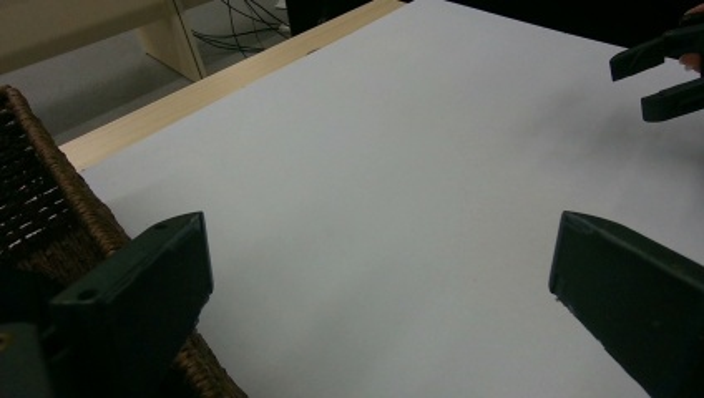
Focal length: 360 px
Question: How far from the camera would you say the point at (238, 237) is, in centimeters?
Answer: about 30.2 cm

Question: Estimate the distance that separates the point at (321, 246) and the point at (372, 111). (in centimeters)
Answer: about 19.3 cm

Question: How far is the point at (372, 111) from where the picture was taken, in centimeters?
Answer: about 41.8 cm

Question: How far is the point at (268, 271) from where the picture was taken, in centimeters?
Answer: about 28.0 cm

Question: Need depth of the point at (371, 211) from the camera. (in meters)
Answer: about 0.318 m

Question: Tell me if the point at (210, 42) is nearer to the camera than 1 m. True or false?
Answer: false

